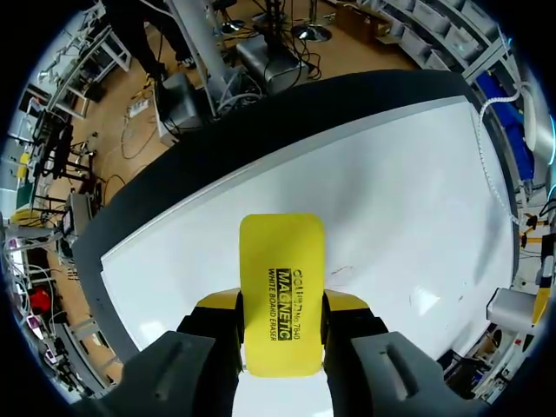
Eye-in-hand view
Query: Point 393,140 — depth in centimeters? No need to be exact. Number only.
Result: 19
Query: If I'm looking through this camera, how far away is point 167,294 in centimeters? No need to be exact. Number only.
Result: 19
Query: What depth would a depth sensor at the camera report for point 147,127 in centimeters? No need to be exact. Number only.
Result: 103
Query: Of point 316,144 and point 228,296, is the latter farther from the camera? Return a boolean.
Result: False
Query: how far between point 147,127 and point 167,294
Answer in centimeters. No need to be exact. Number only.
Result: 147
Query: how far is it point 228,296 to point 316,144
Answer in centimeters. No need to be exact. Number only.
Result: 18
